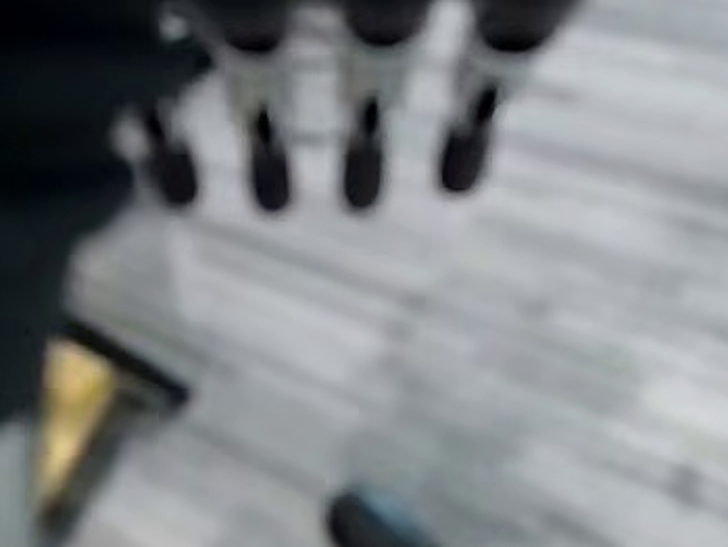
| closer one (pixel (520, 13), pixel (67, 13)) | pixel (67, 13) |
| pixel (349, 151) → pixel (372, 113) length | 1.3 cm |
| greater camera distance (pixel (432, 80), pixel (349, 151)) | pixel (432, 80) |
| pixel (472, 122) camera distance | 13.8 cm |
